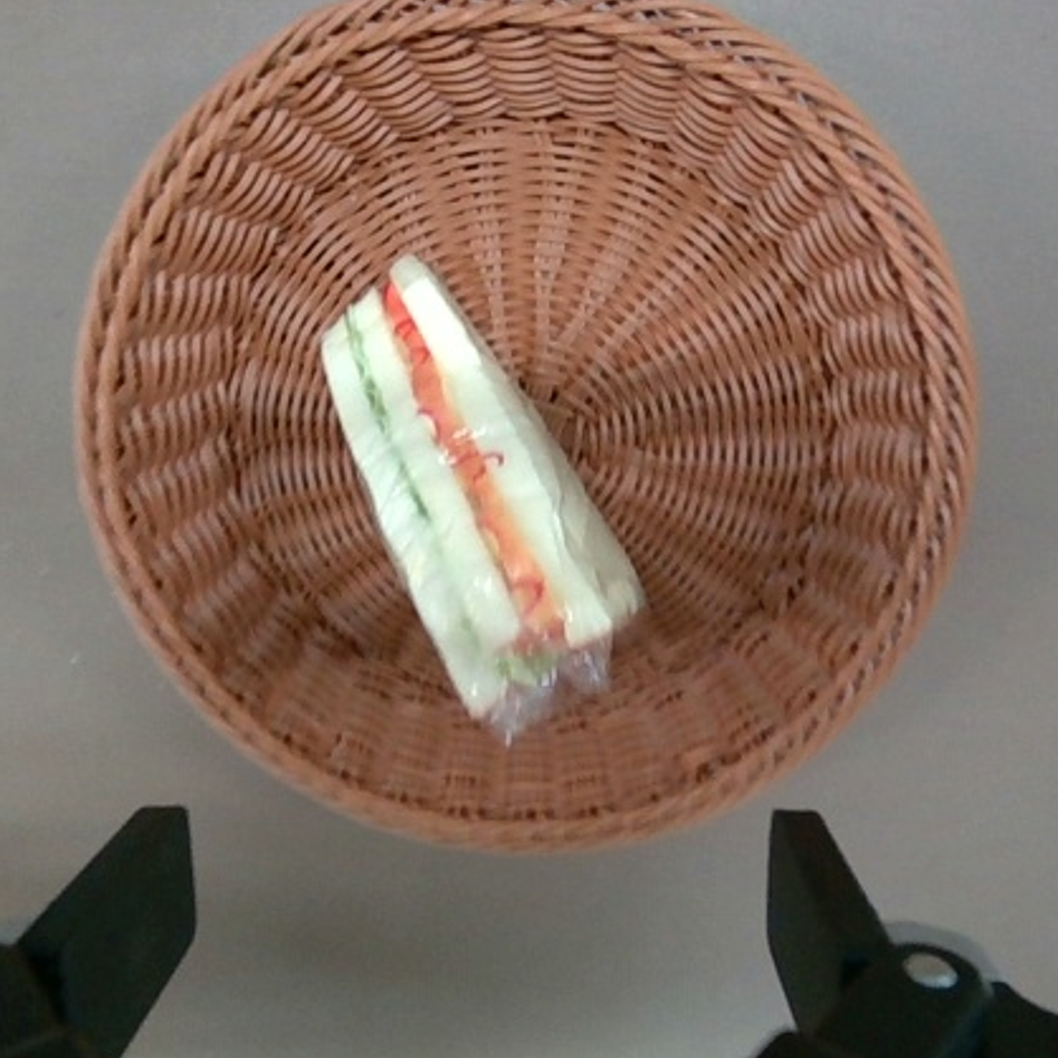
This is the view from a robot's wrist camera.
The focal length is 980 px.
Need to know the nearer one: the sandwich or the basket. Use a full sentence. Between the sandwich and the basket, the one more in the foreground is the sandwich.
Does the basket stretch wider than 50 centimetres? no
